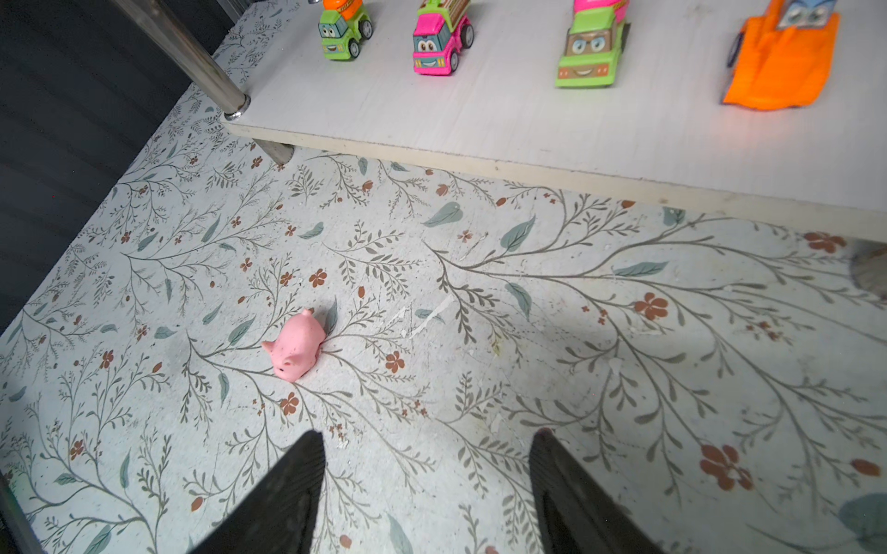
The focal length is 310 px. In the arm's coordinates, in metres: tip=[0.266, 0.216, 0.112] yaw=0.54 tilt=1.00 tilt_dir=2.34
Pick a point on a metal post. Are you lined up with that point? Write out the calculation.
Metal post: pixel (192, 64)
Where the gripper would land if lowered vertically: (481, 447)
Offset right in the image ≈ -0.200 m
Offset up in the image ≈ 0.267 m
Image right, in the arm's axes = (cos(yaw), sin(yaw)) = (cos(0.54), sin(0.54)) = (0.858, 0.514)
Image up, in the arm's axes = (-sin(yaw), cos(yaw)) = (-0.514, 0.858)
Move = offset right × image right + offset up × image up = -0.200 × (0.858, 0.514) + 0.267 × (-0.514, 0.858) = (-0.309, 0.126) m
Target = tip + move = (0.266, 0.216) + (-0.309, 0.126) = (-0.043, 0.342) m
Length of the move = √((-0.309)² + 0.126²) = 0.334 m
Lined up (within 0.02 m)? 0.334 ≥ 0.02, so no
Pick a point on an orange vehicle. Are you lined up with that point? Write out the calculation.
Orange vehicle: pixel (783, 47)
Where the gripper would land if lowered vertically: (481, 447)
Offset right in the image ≈ 0.147 m
Offset up in the image ≈ 0.130 m
Image right, in the arm's axes = (cos(yaw), sin(yaw)) = (cos(0.54), sin(0.54)) = (0.858, 0.514)
Image up, in the arm's axes = (-sin(yaw), cos(yaw)) = (-0.514, 0.858)
Move = offset right × image right + offset up × image up = 0.147 × (0.858, 0.514) + 0.130 × (-0.514, 0.858) = (0.059, 0.187) m
Target = tip + move = (0.266, 0.216) + (0.059, 0.187) = (0.325, 0.403) m
Length of the move = √(0.059² + 0.187²) = 0.196 m
Lined up (within 0.02 m)? 0.196 ≥ 0.02, so no
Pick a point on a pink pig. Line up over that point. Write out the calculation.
Pink pig: pixel (294, 351)
Where the gripper would land if lowered vertically: (481, 447)
Offset right in the image ≈ -0.125 m
Offset up in the image ≈ 0.058 m
Image right, in the arm's axes = (cos(yaw), sin(yaw)) = (cos(0.54), sin(0.54)) = (0.858, 0.514)
Image up, in the arm's axes = (-sin(yaw), cos(yaw)) = (-0.514, 0.858)
Move = offset right × image right + offset up × image up = -0.125 × (0.858, 0.514) + 0.058 × (-0.514, 0.858) = (-0.137, -0.014) m
Target = tip + move = (0.266, 0.216) + (-0.137, -0.014) = (0.129, 0.202) m
Length of the move = √((-0.137)² + (-0.014)²) = 0.138 m
Lined up to begin with (within 0.02 m)? 0.138 ≥ 0.02, so no
